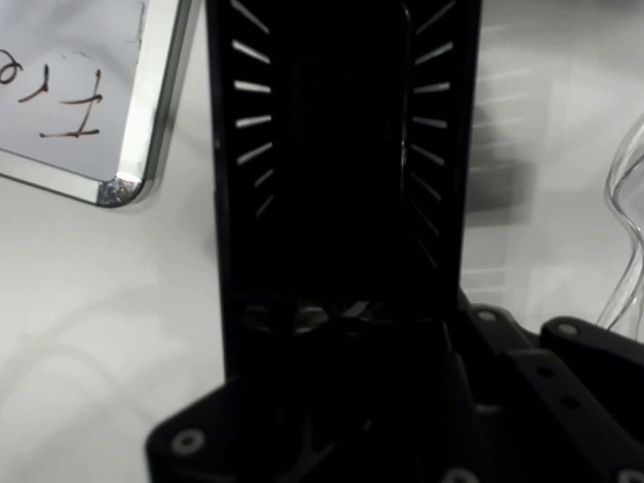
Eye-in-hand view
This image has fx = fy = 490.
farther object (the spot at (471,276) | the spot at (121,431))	the spot at (121,431)
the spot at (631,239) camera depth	9.1 inches
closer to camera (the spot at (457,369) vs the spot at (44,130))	the spot at (457,369)
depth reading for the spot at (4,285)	10.4 inches
